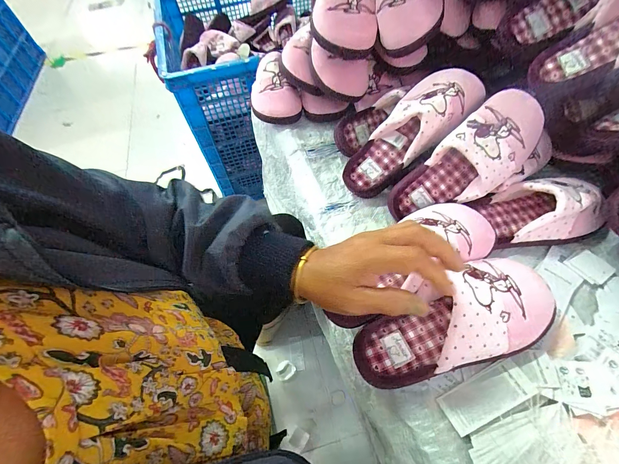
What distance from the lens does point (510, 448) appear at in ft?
0.941

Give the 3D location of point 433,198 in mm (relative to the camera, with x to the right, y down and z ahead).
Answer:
(182, -49, 429)

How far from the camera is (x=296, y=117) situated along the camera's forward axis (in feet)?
1.874

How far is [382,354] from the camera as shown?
1.082 feet

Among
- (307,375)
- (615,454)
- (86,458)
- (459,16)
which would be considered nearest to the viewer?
(86,458)

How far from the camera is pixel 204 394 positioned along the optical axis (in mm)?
247

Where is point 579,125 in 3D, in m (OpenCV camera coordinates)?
(0.406, -0.160, 0.440)

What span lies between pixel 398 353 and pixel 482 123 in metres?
0.317

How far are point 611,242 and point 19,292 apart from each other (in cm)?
64.1

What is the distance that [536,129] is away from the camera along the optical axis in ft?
1.331

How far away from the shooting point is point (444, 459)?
0.295 metres

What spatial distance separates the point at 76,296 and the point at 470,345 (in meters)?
0.345

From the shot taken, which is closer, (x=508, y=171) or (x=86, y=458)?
(x=86, y=458)

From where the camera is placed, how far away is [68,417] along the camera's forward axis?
139 mm

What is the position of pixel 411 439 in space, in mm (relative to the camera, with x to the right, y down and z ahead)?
(111, 224, 316)

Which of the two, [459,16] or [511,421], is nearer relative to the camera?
[511,421]

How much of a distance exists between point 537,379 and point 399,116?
0.366 m

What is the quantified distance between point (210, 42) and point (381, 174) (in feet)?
2.950

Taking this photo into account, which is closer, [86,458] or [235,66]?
[86,458]

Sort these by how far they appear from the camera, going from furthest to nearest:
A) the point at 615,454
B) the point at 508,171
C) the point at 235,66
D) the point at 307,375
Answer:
1. the point at 307,375
2. the point at 235,66
3. the point at 508,171
4. the point at 615,454

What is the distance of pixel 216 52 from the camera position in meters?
1.009

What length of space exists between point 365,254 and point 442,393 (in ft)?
0.654

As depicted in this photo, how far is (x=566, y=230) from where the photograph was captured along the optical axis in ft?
1.327
